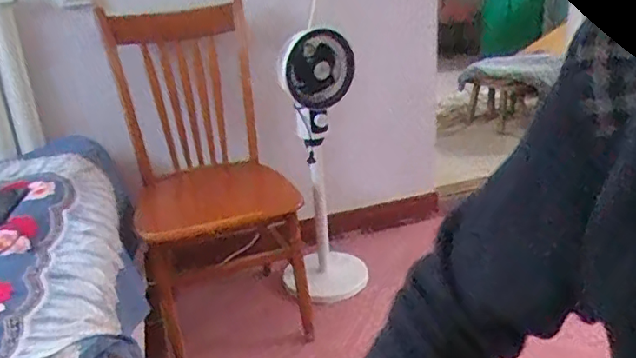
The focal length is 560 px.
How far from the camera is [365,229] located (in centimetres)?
214.8

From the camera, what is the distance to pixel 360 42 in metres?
1.904

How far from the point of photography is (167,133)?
7.545ft

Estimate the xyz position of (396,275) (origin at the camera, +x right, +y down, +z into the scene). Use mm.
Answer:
(317, 386, 2250)

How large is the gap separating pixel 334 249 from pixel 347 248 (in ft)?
0.284

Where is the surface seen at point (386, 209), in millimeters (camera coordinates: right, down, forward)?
(270, 122, 2216)

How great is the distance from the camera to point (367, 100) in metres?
2.002

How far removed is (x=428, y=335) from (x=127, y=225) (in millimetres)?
1338

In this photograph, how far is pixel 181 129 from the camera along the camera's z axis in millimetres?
2361

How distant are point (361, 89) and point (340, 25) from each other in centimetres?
26.1

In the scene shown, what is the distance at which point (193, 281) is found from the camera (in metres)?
1.865

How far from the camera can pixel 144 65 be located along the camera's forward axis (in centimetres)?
202.1

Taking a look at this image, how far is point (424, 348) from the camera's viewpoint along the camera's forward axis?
1.435ft

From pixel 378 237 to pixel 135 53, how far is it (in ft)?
3.675

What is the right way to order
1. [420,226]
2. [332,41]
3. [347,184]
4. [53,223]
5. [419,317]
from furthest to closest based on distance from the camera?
1. [420,226]
2. [347,184]
3. [332,41]
4. [53,223]
5. [419,317]

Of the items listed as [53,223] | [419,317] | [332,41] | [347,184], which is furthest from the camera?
[347,184]

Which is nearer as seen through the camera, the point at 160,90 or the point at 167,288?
the point at 167,288

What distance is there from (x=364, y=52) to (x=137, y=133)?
3.043 feet

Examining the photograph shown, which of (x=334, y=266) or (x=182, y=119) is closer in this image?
(x=334, y=266)

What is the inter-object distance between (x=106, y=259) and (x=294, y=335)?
676 mm

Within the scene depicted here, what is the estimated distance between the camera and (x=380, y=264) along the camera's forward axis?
2210 millimetres

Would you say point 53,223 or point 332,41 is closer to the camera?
point 53,223

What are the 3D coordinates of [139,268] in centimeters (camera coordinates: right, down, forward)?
(-54.4, 27.4, 170.4)
